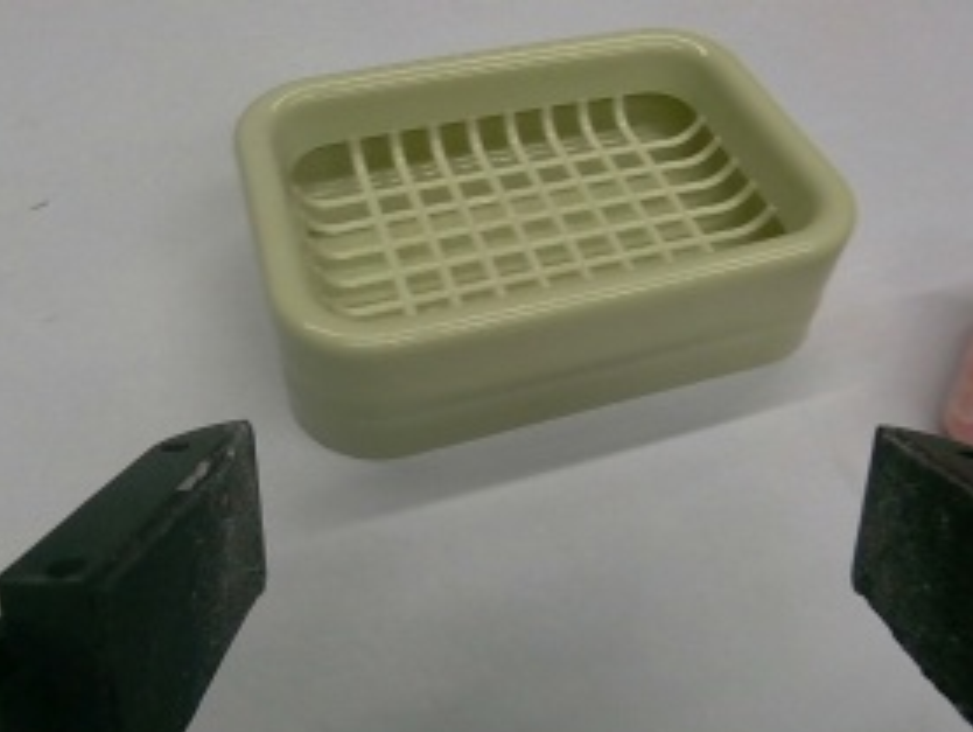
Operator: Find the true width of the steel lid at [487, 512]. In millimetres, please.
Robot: not in view
